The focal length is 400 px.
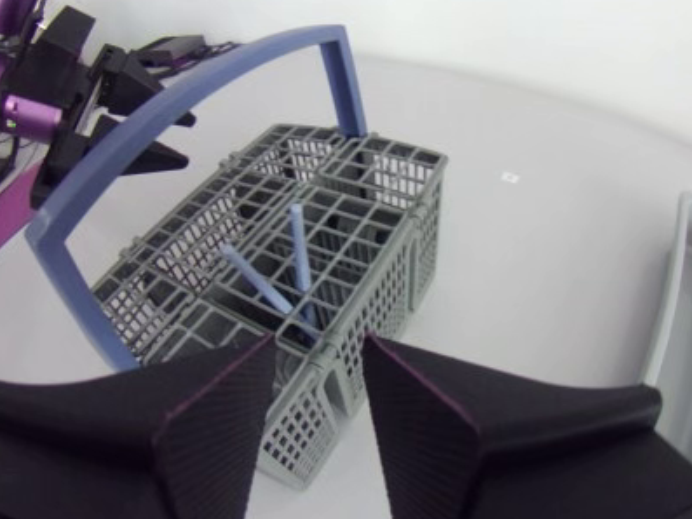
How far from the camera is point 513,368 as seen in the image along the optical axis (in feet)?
0.882

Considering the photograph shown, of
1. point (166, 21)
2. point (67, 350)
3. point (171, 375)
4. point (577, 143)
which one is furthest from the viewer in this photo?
point (166, 21)

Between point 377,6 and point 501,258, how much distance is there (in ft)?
1.846

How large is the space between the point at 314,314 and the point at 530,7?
0.590 meters

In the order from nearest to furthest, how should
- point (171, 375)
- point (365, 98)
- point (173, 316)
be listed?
point (171, 375) < point (173, 316) < point (365, 98)

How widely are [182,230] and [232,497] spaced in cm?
19.2

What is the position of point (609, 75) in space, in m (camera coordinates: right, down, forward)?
(0.416, -0.277, 0.469)

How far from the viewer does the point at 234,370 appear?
7.0 cm

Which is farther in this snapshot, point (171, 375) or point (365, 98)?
point (365, 98)

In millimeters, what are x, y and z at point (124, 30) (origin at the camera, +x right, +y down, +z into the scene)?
(-866, -900, 1194)

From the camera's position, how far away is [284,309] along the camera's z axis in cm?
18.5

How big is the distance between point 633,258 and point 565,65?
0.369 meters

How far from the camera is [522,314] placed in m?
0.298

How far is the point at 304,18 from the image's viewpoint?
0.750 m

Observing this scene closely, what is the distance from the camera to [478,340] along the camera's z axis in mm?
290

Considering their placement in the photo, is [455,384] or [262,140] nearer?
[455,384]

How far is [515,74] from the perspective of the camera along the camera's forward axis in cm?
57.7

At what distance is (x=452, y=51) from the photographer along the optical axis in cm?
62.0

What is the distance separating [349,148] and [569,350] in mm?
228

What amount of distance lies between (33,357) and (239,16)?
35.59 inches

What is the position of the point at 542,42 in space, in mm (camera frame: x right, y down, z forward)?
(320, -338, 506)

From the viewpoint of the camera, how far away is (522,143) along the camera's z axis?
45.9cm

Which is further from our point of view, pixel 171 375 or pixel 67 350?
pixel 67 350
